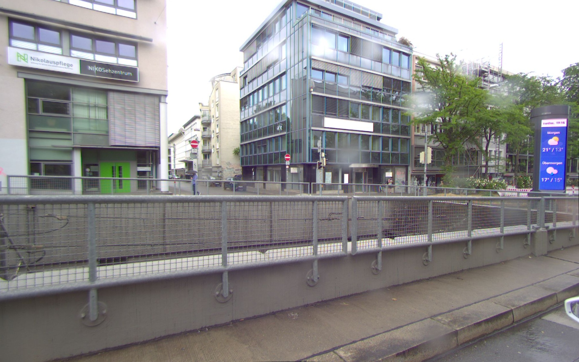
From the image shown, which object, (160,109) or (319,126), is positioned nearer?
(160,109)

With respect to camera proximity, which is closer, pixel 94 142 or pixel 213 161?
pixel 94 142

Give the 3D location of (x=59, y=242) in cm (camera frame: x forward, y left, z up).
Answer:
(848, 663, -163)

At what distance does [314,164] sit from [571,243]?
22.1 metres

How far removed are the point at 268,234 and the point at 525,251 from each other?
322 inches

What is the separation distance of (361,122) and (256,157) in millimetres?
13852

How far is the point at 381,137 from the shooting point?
3705cm

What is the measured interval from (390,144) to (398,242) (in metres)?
19.3

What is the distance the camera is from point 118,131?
19643 mm

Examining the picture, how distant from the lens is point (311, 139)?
28253mm

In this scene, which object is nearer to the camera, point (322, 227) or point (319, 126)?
point (322, 227)

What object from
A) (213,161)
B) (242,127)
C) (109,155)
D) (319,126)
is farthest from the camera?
(213,161)

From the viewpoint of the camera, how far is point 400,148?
35444 millimetres

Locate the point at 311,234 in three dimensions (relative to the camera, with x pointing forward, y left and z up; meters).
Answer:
(13.00, -0.85, -2.15)

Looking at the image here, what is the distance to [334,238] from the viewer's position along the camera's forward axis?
44.5ft

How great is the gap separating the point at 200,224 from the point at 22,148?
46.3 feet

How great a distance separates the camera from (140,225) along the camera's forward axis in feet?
31.3

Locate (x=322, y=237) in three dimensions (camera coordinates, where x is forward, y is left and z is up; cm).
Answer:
(1330, -136, -236)

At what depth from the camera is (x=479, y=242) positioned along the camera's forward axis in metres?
5.02

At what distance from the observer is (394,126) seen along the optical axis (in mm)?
33669

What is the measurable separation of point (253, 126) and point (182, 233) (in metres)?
34.8

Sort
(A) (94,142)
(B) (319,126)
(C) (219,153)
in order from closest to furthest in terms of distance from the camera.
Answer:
(A) (94,142), (B) (319,126), (C) (219,153)

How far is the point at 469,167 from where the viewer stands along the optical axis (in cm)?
4200
